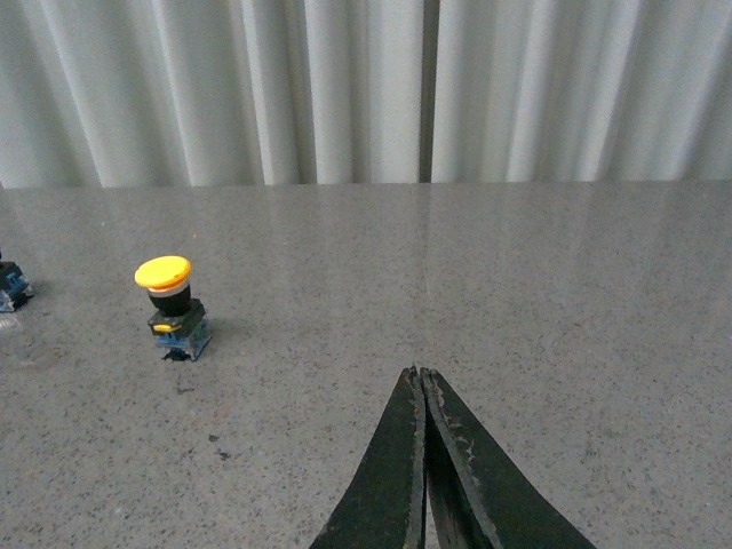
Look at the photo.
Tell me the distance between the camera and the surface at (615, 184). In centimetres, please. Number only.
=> 68.5
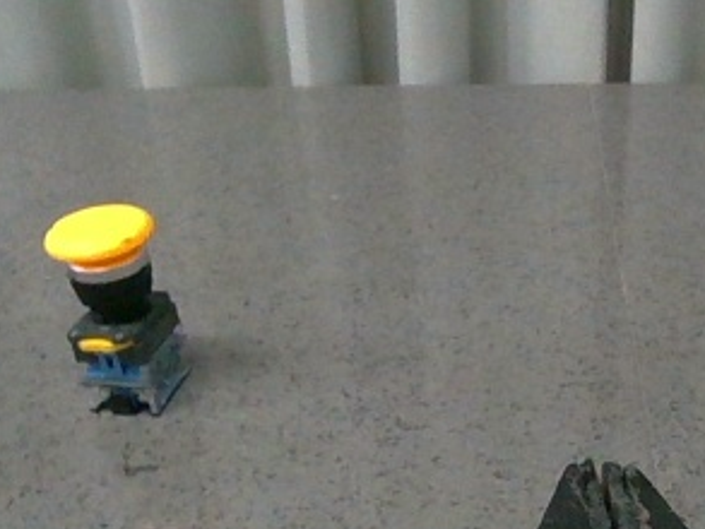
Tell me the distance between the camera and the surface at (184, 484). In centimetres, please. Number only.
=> 35.1
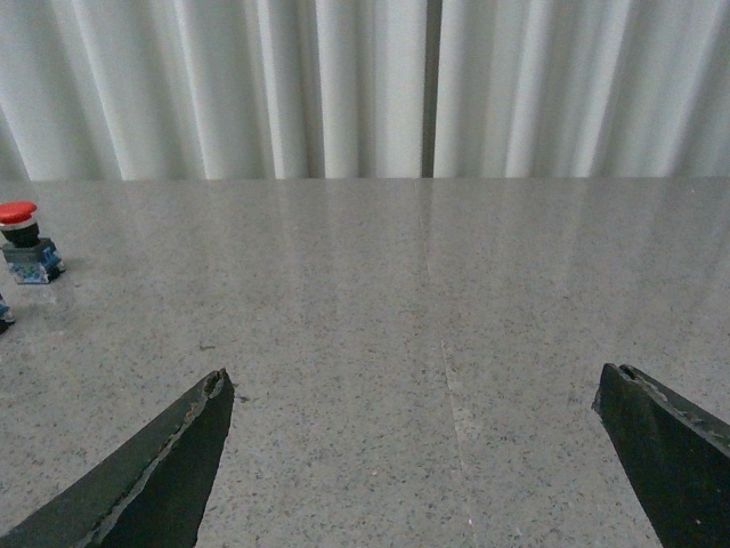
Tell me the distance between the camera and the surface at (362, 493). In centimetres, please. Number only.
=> 24.9
